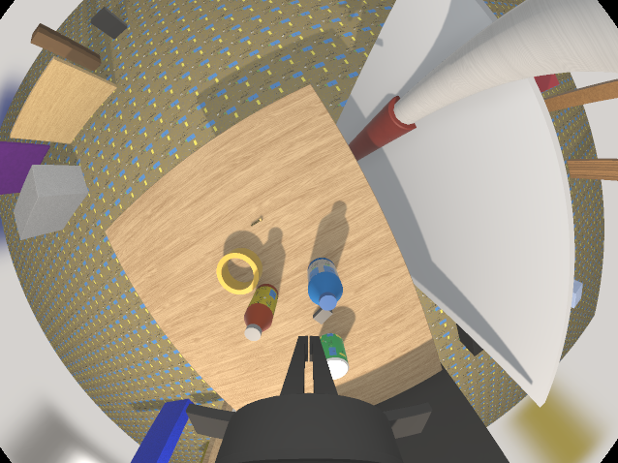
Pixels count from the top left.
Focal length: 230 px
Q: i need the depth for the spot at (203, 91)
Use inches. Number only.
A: 51.1
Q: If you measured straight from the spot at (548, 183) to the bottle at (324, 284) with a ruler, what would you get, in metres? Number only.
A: 0.406
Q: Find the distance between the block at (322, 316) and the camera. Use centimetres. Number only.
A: 54.4
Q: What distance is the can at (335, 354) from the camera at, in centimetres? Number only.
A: 47.9
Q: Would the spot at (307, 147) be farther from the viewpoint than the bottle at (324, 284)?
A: yes
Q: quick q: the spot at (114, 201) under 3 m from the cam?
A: yes
